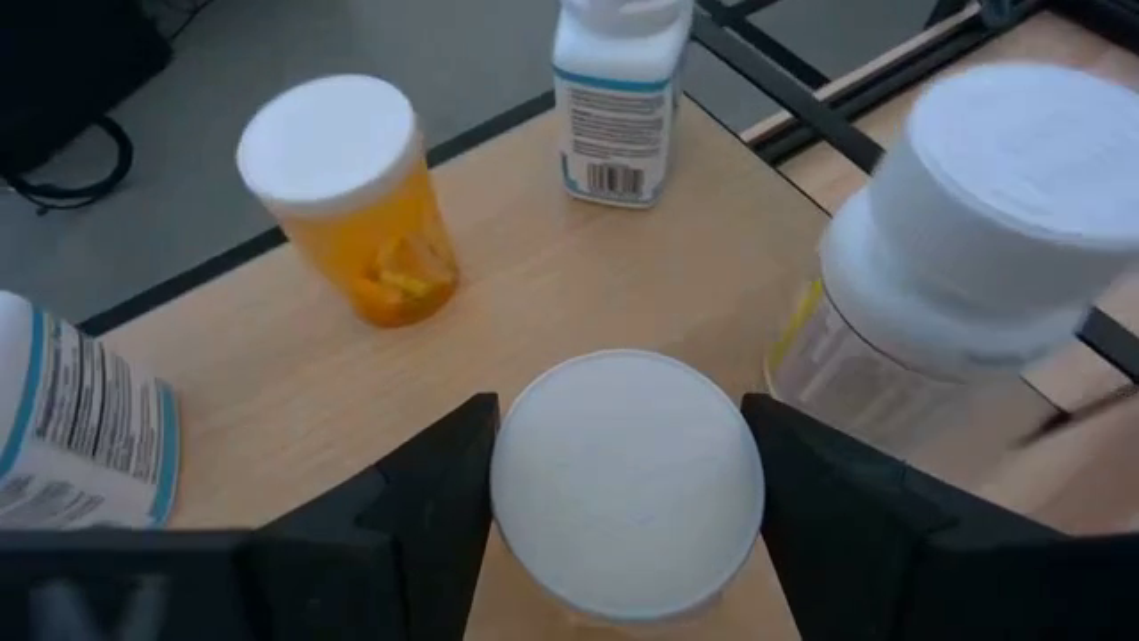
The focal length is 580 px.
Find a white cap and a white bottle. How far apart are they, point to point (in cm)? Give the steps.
White cap: at (627, 472), depth ≈ 9.4 cm
White bottle: at (623, 36), depth ≈ 15.5 cm
Gap across the image ≈ 10.2 cm
Depth gap = 15.5 − 9.4 = 6.1 cm
Distance = √(gap across the image² + depth gap²) = √(10.2² + 6.1²) = 11.9 cm
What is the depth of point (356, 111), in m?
0.146
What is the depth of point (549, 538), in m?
0.089
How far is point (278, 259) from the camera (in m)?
0.208
